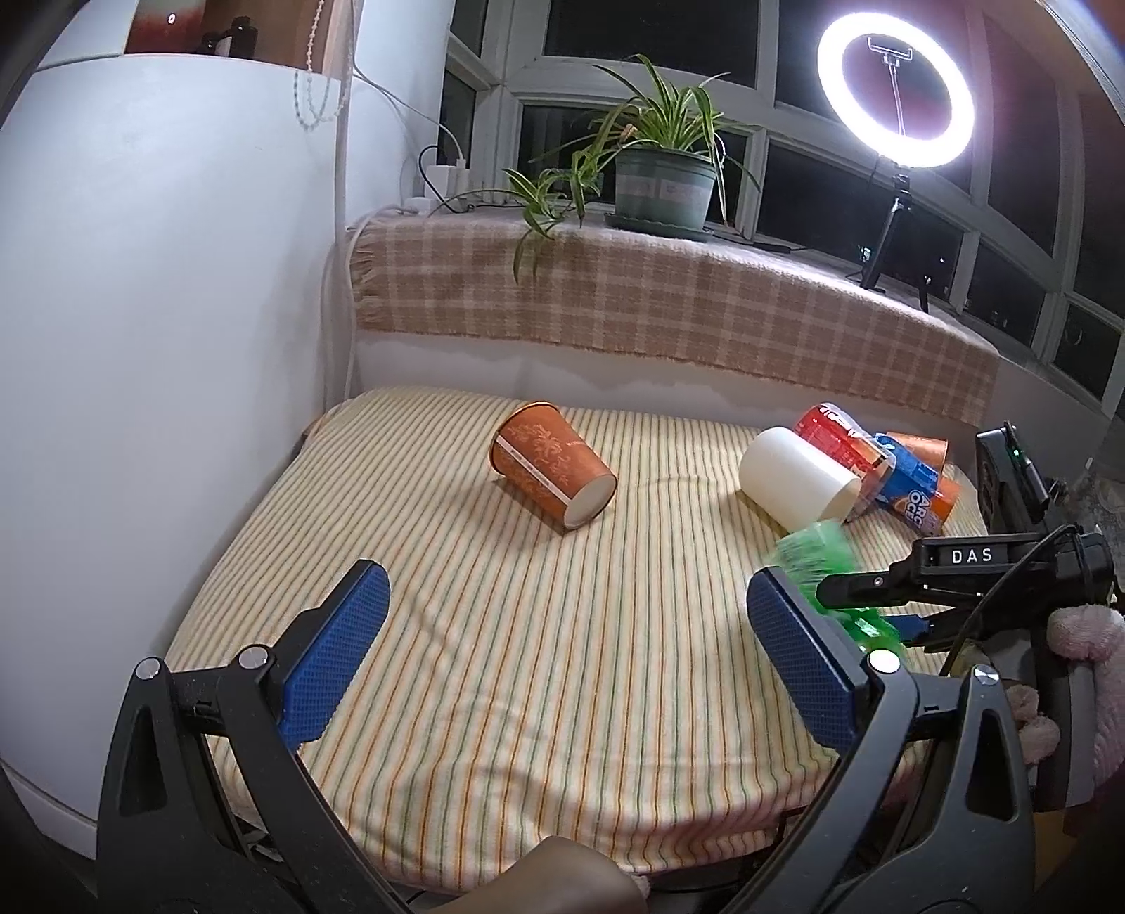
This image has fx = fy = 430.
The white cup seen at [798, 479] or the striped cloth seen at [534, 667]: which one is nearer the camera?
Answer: the striped cloth
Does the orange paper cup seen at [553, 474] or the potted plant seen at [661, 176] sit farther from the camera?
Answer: the potted plant
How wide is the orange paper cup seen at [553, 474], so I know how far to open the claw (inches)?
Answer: 2.5 inches
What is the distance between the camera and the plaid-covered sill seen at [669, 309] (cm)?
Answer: 45.0 centimeters
